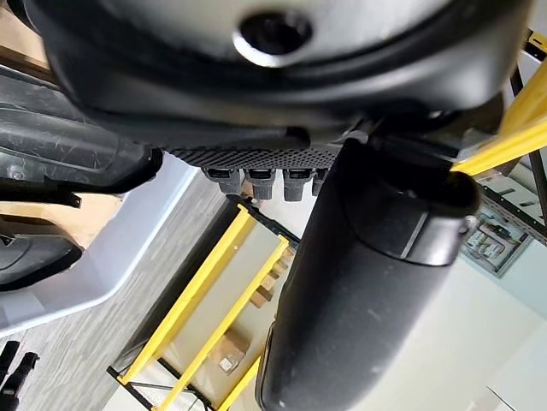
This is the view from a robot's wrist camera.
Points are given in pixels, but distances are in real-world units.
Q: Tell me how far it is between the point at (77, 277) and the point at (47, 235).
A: approx. 15.3 cm
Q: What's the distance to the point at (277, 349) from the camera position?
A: approx. 9.0 cm
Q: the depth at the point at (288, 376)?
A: approx. 8.8 cm
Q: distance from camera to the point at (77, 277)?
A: approx. 49.9 cm
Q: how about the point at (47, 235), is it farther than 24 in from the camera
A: no
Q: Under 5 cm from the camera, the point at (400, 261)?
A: no
